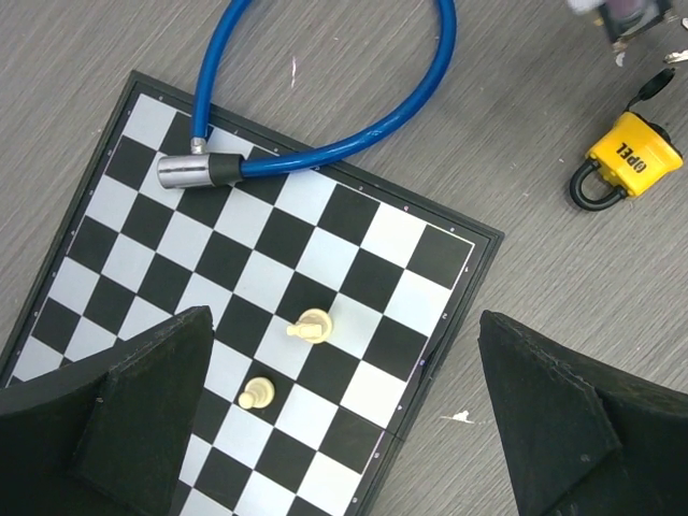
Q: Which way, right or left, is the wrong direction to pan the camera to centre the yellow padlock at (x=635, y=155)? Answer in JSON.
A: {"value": "left"}
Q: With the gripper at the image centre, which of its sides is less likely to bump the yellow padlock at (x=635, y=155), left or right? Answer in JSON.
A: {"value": "left"}
